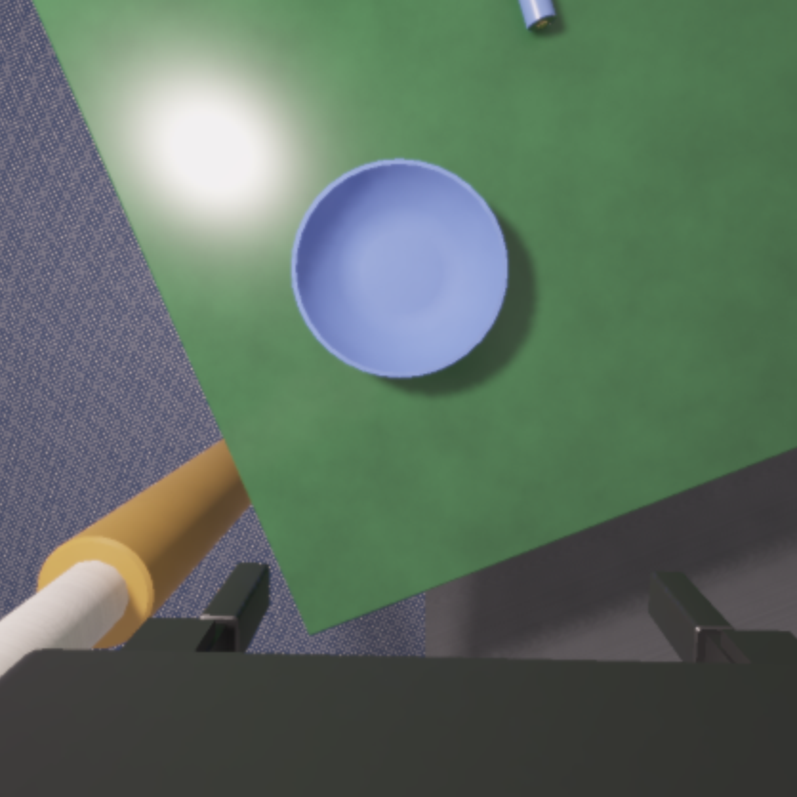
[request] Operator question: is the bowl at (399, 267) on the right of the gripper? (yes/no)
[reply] No.
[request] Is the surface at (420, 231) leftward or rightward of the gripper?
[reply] Left.
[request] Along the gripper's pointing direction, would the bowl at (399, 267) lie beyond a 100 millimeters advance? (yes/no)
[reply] Yes.
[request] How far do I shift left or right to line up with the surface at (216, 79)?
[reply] Left 16.7 centimeters.
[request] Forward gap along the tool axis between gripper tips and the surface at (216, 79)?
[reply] 28.6 centimeters.
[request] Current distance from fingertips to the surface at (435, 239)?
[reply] 30.5 centimeters.
